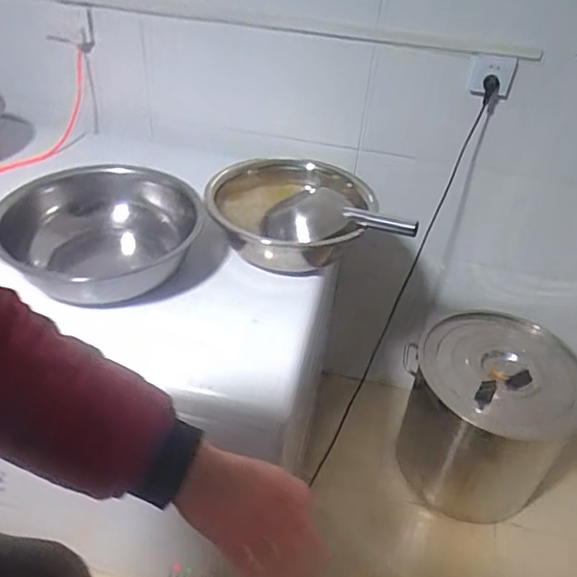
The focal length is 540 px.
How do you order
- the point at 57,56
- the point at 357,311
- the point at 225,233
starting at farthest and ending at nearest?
the point at 357,311 > the point at 57,56 > the point at 225,233

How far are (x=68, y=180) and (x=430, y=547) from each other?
142.5cm

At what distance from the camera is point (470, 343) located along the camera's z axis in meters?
1.59

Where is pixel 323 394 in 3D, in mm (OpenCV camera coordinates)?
(127, 381, 1952)

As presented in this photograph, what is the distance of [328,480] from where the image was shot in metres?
1.75

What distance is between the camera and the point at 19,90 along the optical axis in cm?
144.9

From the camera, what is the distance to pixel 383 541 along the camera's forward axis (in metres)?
1.64

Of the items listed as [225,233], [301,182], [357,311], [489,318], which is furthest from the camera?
[357,311]

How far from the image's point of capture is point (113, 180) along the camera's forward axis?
3.618 feet

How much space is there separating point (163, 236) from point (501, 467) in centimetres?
126.7

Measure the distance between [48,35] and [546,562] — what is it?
6.504 ft

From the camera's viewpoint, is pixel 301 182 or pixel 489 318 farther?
pixel 489 318

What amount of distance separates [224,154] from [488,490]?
4.203 feet

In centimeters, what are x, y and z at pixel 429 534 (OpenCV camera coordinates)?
(42.2, 73.8, 163.3)

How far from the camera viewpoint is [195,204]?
1068 mm

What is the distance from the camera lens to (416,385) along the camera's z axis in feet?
4.95

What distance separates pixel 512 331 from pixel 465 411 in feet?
1.01

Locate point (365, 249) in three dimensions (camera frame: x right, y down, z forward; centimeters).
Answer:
(22.5, -11.2, 158.3)

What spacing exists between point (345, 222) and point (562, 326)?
102.8 cm

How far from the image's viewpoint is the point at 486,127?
129.8cm

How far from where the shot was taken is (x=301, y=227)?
3.436 ft

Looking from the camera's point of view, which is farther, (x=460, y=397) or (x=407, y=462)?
(x=407, y=462)

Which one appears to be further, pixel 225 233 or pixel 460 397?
pixel 460 397
